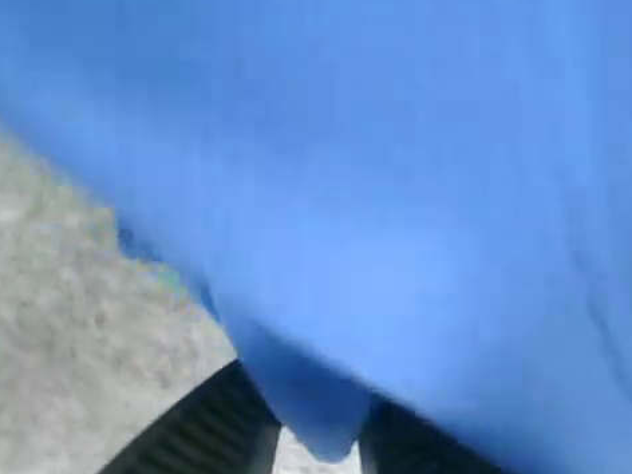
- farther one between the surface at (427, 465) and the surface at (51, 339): The surface at (51, 339).
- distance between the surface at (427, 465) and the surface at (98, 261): 8 cm.
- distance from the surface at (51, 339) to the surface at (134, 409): 3 cm.
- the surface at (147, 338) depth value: 14 cm.
